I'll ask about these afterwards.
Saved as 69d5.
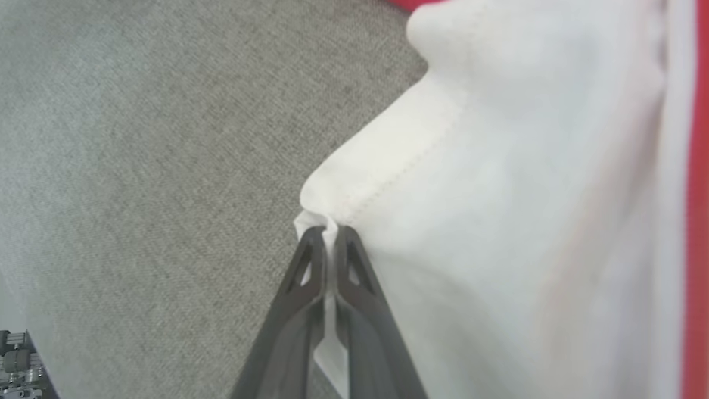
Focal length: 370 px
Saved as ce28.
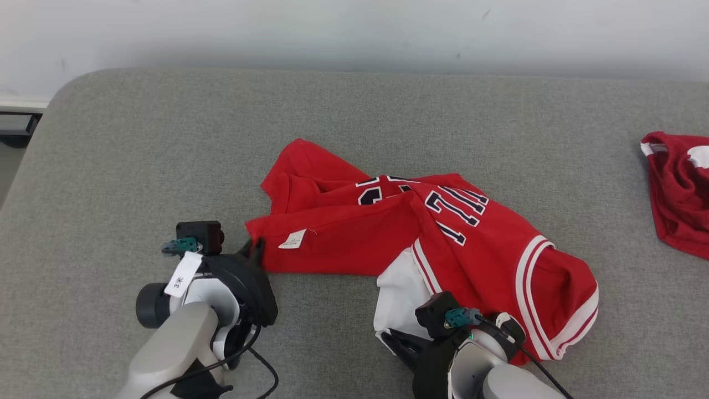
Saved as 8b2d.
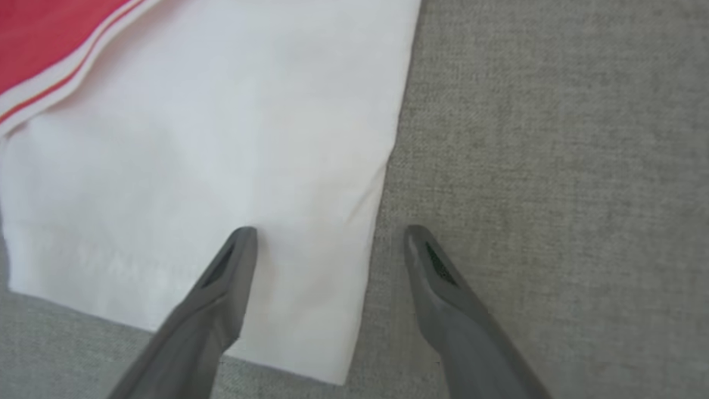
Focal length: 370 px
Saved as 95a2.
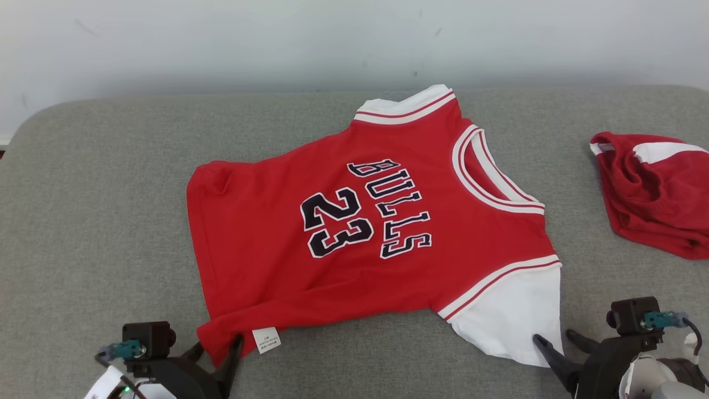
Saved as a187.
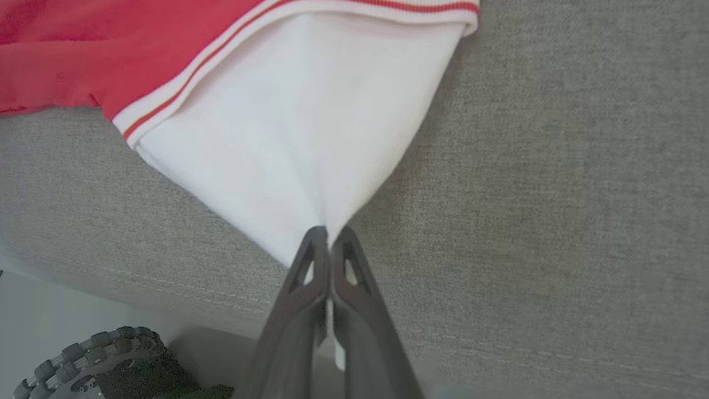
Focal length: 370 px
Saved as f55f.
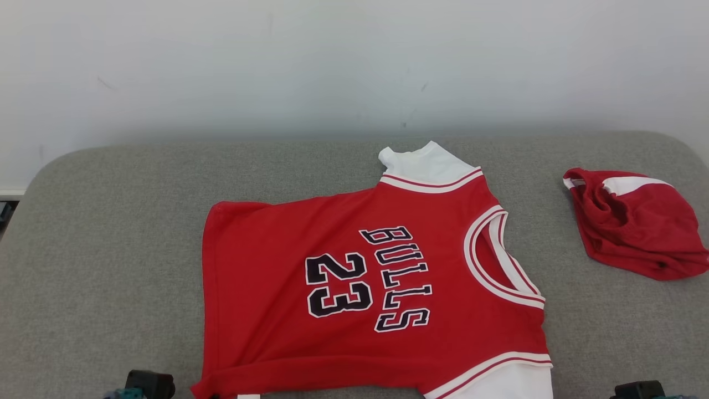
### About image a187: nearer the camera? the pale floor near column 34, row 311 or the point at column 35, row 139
the point at column 35, row 139

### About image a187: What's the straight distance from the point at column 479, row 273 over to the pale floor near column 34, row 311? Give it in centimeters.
86.0 cm

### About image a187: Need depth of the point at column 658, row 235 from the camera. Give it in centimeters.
10.9 cm

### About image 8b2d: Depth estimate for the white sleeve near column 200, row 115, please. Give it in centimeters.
10.9 cm

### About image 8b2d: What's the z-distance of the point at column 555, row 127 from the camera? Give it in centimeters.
9.4 cm

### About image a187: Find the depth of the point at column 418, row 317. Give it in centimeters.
14.1 cm

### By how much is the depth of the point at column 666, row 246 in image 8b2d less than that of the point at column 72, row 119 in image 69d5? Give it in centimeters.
5.0 cm

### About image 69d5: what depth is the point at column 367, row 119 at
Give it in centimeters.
9.9 cm

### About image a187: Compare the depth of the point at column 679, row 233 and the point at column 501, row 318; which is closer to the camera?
the point at column 679, row 233

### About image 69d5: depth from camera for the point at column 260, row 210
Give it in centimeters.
10.3 cm

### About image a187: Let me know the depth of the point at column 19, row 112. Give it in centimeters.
21.0 cm

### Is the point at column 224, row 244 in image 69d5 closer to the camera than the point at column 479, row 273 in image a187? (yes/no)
yes

